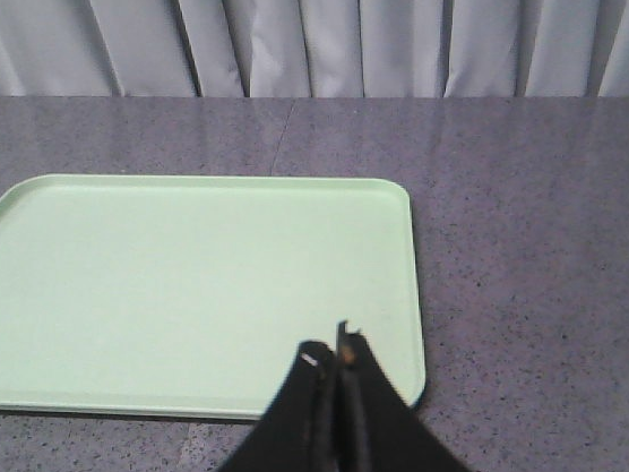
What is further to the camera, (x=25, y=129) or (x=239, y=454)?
(x=25, y=129)

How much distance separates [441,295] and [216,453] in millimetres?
194

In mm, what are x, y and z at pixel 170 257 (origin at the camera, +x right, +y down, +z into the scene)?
(-117, 17, 456)

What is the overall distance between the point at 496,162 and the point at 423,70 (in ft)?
0.65

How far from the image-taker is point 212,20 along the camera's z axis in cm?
69.1

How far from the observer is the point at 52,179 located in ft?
1.82

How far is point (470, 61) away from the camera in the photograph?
69.4 centimetres

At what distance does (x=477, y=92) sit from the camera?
2.349ft

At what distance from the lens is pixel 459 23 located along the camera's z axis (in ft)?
2.19

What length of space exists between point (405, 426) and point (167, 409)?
28.1 centimetres

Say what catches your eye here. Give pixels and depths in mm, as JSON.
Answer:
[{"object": "tray", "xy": [192, 289], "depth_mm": 426}]

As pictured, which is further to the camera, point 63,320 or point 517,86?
point 517,86

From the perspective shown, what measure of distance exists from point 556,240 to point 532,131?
20.5 centimetres

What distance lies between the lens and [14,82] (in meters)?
0.77

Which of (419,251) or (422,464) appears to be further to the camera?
(419,251)

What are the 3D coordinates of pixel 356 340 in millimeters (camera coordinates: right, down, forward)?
(9, 21, 113)

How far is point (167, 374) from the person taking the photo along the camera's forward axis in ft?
1.19

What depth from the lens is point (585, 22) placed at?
64.4 cm
